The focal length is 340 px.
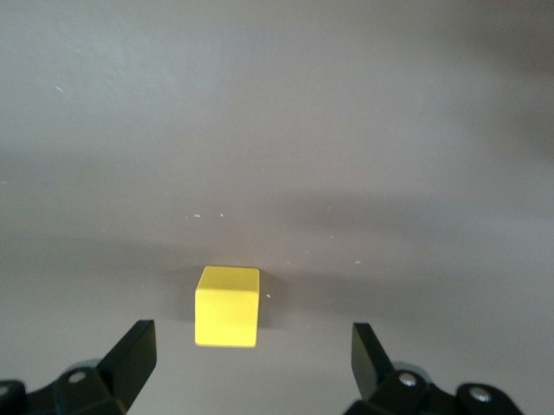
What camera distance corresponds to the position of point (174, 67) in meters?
0.269

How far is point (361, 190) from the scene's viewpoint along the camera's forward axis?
294mm

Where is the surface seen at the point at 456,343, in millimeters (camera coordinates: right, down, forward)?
(176, 134, 330)

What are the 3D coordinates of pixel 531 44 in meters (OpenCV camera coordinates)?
(0.206, -0.134, 0.270)

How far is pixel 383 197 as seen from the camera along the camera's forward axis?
0.296m

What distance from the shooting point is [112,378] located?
11.3 centimetres

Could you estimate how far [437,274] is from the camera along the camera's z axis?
0.313 meters

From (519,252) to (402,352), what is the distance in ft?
0.478

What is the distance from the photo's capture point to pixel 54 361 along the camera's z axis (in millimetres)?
325

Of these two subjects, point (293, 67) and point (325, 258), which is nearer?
point (293, 67)

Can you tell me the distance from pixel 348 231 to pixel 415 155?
0.088 metres

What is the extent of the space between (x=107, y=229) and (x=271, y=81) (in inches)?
7.58

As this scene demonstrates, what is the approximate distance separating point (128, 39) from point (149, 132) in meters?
0.074

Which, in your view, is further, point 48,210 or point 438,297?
point 438,297

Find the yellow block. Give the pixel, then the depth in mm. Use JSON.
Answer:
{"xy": [226, 306], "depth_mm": 260}

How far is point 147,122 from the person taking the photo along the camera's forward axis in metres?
0.278

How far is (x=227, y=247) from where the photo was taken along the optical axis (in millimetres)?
303

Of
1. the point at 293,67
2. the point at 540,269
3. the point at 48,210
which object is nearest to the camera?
the point at 293,67
